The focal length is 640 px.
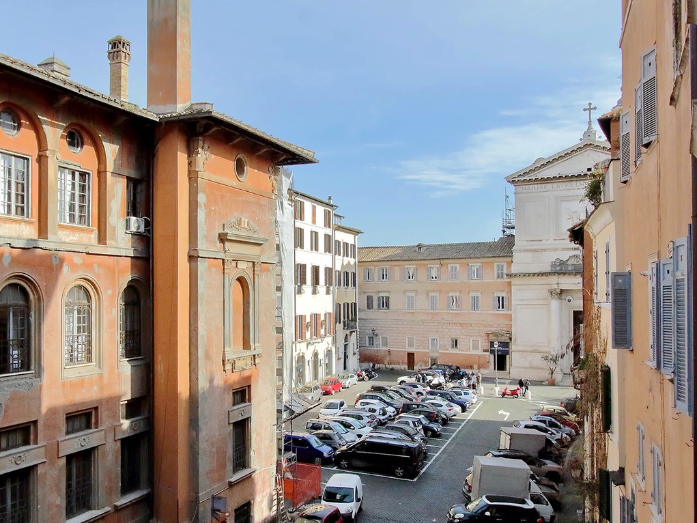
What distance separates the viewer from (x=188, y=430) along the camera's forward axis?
16950 mm

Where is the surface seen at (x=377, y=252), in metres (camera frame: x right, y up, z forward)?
(2.82, 0.87, 66.29)

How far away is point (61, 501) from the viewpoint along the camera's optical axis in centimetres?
1410

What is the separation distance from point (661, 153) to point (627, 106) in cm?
486

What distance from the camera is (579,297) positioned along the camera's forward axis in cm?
5128

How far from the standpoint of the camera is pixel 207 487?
673 inches

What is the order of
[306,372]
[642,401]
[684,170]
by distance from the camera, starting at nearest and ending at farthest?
[684,170] → [642,401] → [306,372]

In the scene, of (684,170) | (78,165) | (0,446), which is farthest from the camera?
(78,165)

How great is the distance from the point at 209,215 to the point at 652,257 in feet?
40.1

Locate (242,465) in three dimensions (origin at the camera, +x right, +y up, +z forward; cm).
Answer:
(-330, -634, 1947)

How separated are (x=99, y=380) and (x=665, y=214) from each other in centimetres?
1283

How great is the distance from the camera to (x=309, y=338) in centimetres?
4729

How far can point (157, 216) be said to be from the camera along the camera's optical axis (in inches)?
684

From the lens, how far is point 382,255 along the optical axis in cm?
6493

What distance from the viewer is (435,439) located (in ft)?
113

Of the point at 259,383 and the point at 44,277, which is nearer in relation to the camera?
the point at 44,277

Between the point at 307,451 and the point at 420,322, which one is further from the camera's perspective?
the point at 420,322

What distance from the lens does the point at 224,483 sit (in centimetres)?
1795

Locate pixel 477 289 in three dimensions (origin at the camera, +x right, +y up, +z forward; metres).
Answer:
(11.03, -2.48, 57.45)

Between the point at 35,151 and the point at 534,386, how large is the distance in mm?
45203

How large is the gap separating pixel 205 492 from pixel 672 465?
41.8 ft

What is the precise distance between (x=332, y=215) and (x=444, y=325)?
15.3m

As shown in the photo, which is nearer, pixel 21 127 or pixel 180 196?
pixel 21 127
